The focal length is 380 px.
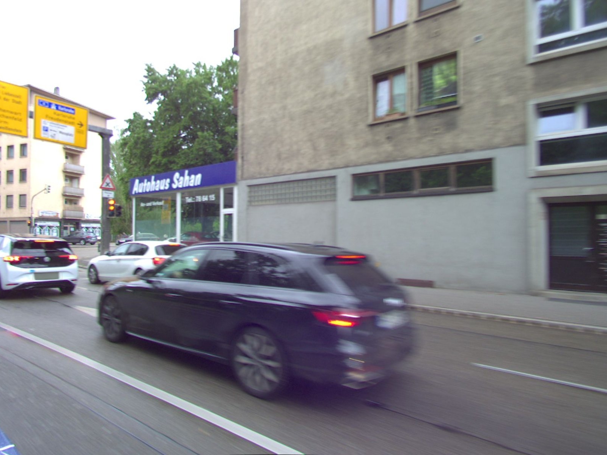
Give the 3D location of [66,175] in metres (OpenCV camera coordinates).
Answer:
(-29.81, -6.37, 45.47)

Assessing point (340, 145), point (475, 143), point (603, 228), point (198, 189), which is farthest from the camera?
point (198, 189)

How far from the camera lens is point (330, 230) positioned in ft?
43.0

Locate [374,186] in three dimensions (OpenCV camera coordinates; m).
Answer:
(2.32, -1.31, 12.75)

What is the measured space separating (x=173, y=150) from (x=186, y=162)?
8.63ft

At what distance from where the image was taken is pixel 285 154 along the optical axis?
1421 centimetres

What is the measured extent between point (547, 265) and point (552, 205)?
1472 millimetres

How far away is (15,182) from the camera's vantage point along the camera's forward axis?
41630 millimetres

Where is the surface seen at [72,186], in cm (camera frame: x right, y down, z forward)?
(-3033, -528, 4763)

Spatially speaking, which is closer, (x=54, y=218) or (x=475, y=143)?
(x=475, y=143)

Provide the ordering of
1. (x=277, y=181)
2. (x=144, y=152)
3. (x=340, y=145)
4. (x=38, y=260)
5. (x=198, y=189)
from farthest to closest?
(x=144, y=152), (x=198, y=189), (x=277, y=181), (x=340, y=145), (x=38, y=260)

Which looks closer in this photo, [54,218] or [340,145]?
[340,145]

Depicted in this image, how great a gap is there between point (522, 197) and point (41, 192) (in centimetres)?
4213

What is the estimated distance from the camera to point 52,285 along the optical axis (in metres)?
8.76

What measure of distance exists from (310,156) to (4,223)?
4600cm

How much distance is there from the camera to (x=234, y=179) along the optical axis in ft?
51.3

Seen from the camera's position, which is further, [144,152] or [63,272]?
[144,152]

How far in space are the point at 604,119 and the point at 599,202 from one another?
10.4 feet

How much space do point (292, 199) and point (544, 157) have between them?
25.3ft

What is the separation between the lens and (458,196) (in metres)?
10.8

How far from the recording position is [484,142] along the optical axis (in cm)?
1041

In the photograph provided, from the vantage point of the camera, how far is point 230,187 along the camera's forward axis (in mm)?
15953

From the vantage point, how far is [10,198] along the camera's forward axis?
42.0 m
